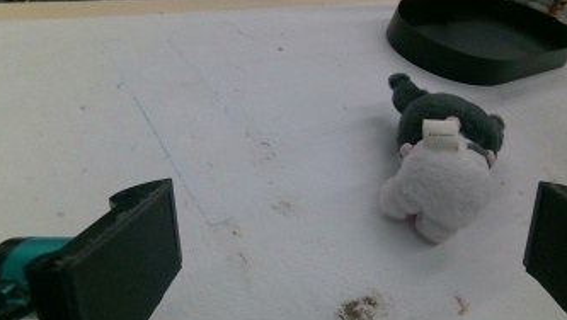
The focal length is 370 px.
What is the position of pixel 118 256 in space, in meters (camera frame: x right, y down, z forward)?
(-0.029, 0.017, 0.068)

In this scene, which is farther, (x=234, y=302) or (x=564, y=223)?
(x=234, y=302)

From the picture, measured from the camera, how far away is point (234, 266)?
181 mm

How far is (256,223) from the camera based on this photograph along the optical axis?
0.662 feet

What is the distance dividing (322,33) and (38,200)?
1.016 ft

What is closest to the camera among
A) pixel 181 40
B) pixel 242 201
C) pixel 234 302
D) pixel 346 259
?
pixel 234 302

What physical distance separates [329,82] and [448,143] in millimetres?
162

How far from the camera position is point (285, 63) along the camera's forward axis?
340 mm

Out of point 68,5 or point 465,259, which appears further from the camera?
point 68,5

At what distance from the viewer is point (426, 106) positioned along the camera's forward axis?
0.752ft

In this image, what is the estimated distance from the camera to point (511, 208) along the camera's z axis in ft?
0.78

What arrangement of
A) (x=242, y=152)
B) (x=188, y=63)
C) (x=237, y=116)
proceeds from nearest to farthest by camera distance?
1. (x=242, y=152)
2. (x=237, y=116)
3. (x=188, y=63)

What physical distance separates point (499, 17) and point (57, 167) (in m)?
0.60

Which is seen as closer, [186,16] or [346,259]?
[346,259]

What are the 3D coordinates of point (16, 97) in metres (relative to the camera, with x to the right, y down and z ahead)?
(-0.170, -0.039, 0.252)

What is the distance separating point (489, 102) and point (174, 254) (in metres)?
0.35

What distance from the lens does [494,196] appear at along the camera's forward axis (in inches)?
9.63

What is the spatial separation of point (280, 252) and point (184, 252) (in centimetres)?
4.7

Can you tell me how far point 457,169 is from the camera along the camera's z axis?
178mm

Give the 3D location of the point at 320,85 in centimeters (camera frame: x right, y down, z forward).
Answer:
(3.3, -6.4, 32.1)

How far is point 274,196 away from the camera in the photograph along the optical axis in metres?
0.22

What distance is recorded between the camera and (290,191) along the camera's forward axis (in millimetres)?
223

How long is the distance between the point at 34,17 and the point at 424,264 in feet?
1.19
